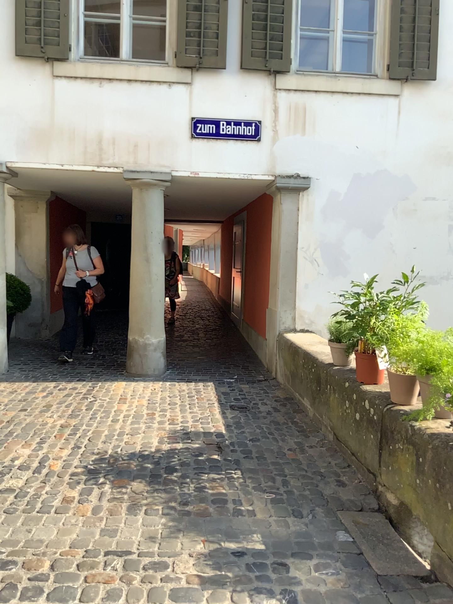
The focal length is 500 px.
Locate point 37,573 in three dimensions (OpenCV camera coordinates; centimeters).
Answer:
(-82, 118, 217)

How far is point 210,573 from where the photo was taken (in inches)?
88.7

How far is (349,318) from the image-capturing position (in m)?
3.47

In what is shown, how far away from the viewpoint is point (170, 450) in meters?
3.59

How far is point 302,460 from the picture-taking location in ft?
11.6

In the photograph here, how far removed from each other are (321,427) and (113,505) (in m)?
1.92

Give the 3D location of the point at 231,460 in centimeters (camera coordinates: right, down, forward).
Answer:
(3, 111, 349)

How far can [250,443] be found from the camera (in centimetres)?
380

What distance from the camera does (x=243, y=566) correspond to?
91.3 inches

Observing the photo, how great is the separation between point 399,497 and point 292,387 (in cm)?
223

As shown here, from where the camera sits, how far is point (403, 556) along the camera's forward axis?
2.50 m

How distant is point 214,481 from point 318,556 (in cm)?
90

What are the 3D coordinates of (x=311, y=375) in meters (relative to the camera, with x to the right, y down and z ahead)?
(0.73, 0.65, 4.34)

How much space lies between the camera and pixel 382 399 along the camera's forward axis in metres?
3.00

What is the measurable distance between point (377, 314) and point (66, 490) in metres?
2.24

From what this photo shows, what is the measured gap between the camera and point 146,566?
2.27 m

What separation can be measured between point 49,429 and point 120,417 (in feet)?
1.96
